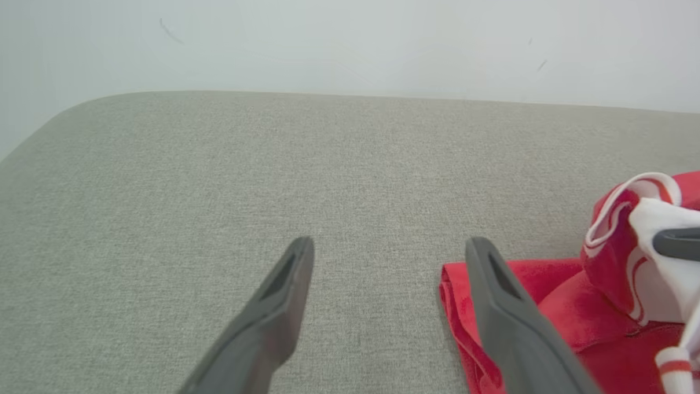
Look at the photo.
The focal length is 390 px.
Is the point at (x=609, y=267) further away from the camera than the point at (x=86, y=315)? Yes or no? -> No.
Depth of the point at (x=497, y=274) from the viewer? -> 8.6 cm.
How far away does the point at (x=385, y=68) sit from the point where this was shot? -> 60.3 cm.
Between the point at (x=15, y=179) and the point at (x=366, y=77), how much farther out is the latter? -> 27.9 cm.
how far away is the point at (x=497, y=274) from the point at (x=15, y=179) -> 39.9 cm.
Checking: how far is the point at (x=204, y=112) from my camera right now? -> 40.6 cm.
Say how far the point at (x=366, y=77) is from the point at (x=86, y=315). -> 49.7 cm.
I'd like to know the distance between the point at (x=609, y=267) and the point at (x=204, y=112). -> 37.8 cm.
